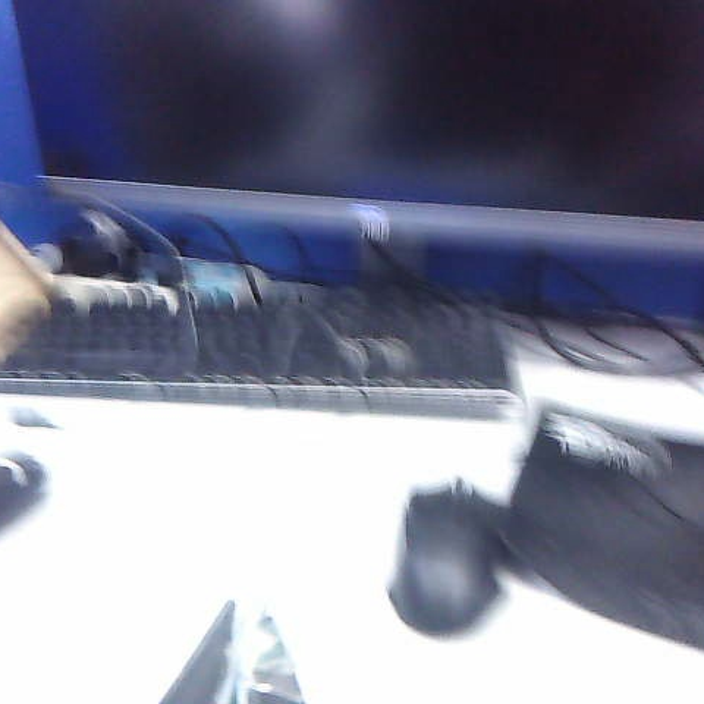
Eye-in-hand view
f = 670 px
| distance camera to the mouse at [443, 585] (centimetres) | 34.7 |
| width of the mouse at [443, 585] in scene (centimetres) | 5.1 |
